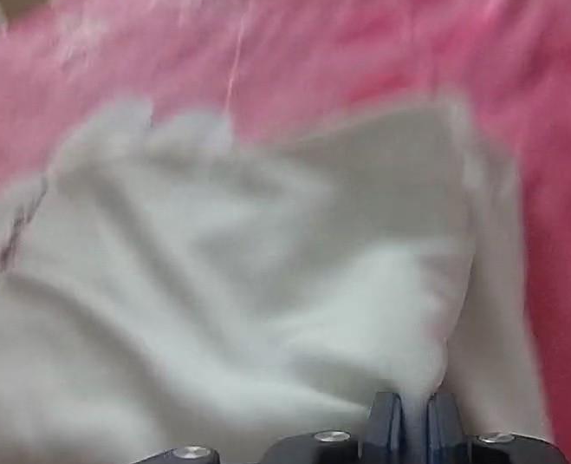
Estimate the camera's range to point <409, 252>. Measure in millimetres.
The camera is 242 millimetres from point <409, 252>.
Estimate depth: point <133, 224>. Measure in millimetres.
325 millimetres.
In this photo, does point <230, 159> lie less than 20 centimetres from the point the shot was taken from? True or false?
false
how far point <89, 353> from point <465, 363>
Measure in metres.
~0.153 metres
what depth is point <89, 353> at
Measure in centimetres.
The depth is 26.0 centimetres.
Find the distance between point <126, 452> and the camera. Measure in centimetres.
That's 20.5 centimetres.
